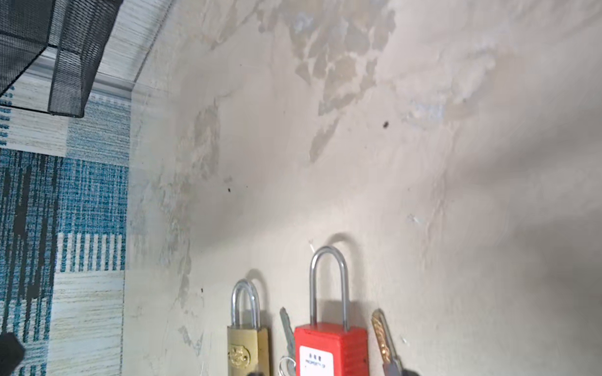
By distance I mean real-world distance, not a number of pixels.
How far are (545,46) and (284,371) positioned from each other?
8.63 inches

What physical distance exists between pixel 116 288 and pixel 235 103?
0.549 metres

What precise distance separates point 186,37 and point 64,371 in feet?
1.904

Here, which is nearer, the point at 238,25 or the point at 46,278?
the point at 238,25

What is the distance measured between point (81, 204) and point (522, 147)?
779 millimetres

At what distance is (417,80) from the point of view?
0.159 meters

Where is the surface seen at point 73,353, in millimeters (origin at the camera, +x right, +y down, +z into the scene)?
(-409, 284, 630)

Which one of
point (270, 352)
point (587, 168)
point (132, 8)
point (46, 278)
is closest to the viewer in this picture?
point (587, 168)

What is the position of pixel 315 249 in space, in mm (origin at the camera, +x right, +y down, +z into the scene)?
(10, 37, 207)

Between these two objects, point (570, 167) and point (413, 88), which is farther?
point (413, 88)

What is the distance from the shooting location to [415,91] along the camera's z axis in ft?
0.522

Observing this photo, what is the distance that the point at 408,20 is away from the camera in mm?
168

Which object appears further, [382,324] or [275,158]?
[275,158]

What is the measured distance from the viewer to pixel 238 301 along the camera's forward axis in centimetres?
26.7

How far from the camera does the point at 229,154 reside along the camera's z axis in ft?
1.057

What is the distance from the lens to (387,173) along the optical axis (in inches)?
6.60

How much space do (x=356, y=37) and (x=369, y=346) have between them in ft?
0.532

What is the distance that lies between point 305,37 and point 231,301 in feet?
0.639

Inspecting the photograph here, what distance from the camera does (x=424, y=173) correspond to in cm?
15.0

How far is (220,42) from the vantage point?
0.368m

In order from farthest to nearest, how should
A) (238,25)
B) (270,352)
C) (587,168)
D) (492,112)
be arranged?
(238,25) > (270,352) > (492,112) > (587,168)

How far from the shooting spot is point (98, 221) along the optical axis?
0.710 meters

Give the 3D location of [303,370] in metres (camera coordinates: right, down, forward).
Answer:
(0.002, 0.093, 0.175)
